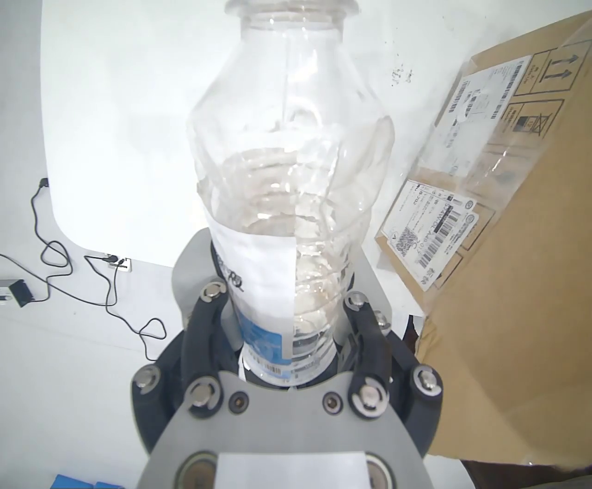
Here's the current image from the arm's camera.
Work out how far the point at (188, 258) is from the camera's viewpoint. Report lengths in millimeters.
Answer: 110
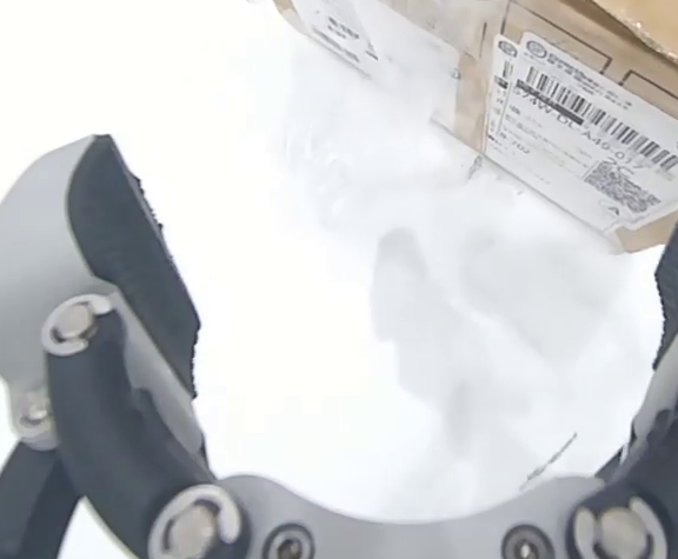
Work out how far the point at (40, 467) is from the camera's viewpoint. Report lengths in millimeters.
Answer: 85
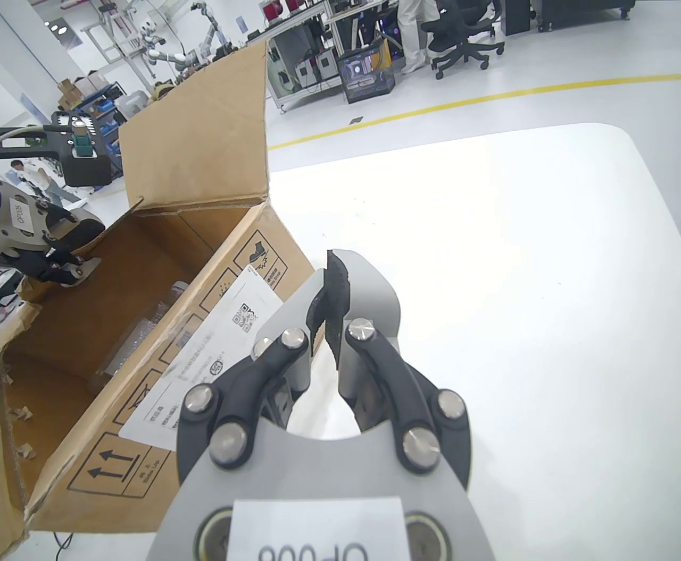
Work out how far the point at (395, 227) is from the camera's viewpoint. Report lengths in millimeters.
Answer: 358
